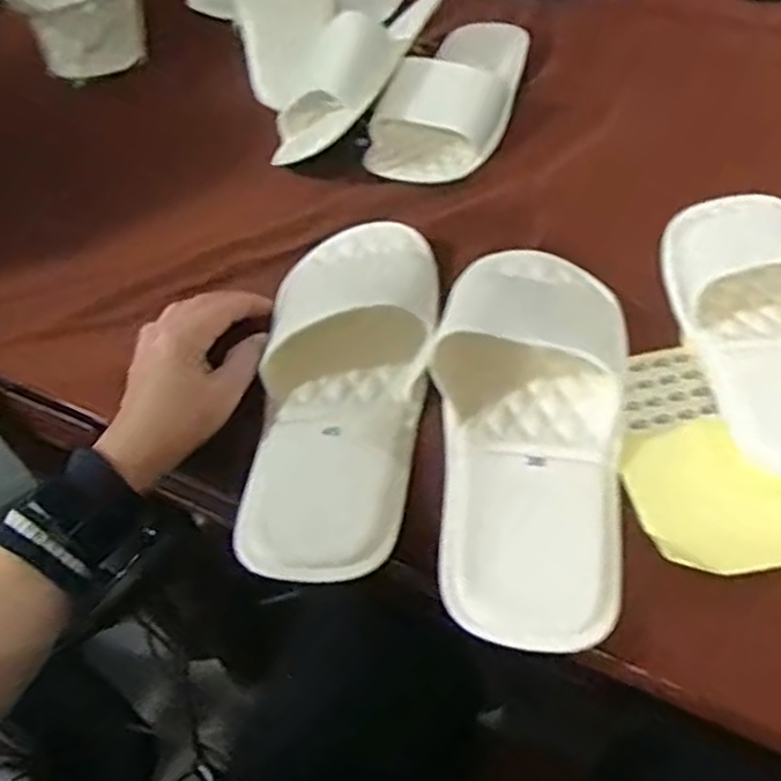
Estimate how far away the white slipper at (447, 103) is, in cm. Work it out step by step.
Edge pixels: (364, 167), (526, 31)
True size parallel to the image plane ≈ 17.9 cm
Size in the image = √((526 − 364)² + (167 − 31)²) = 212 px
Focal length ≈ 790 px
Depth = focal length × true size ÷ size in the image = 790 × 17.9 ÷ 212 = 66.7 cm
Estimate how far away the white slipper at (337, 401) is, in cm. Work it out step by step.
Edge pixels: (368, 224), (311, 584)
True size parallel to the image plane ≈ 22.5 cm
Size in the image = √((368 − 311)² + (584 − 224)²) = 364 px
Depth = focal length × true size ÷ size in the image = 790 × 22.5 ÷ 364 = 48.8 cm
